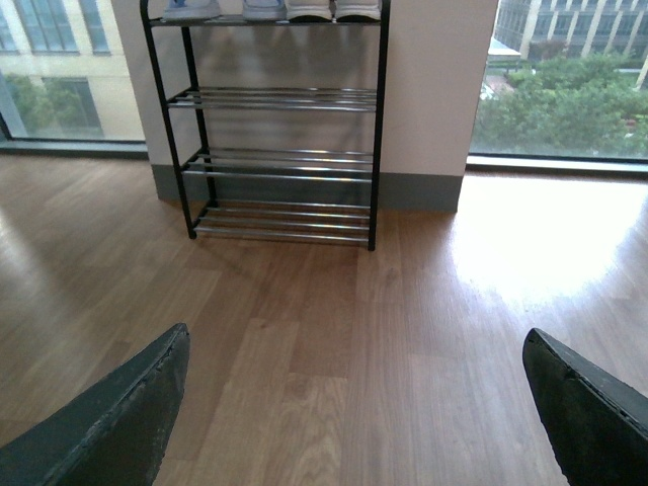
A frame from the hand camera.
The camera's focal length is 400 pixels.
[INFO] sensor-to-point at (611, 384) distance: 76 mm
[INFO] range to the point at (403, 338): 797 mm
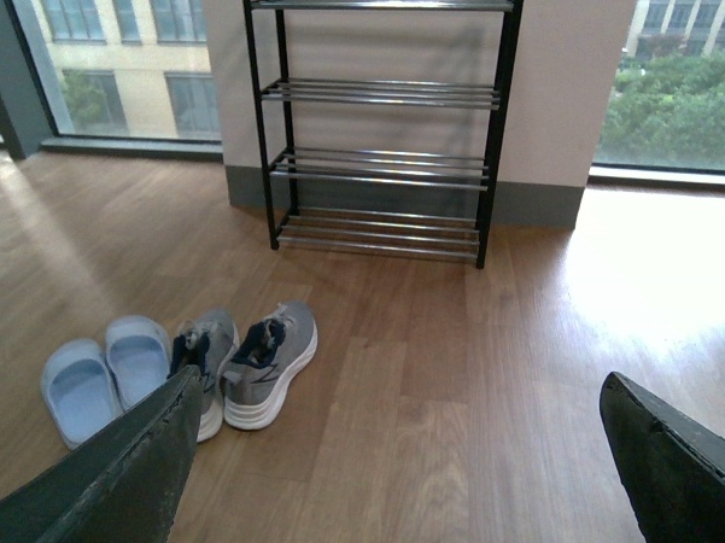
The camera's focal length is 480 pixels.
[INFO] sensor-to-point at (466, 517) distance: 607 mm
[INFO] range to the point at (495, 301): 993 mm
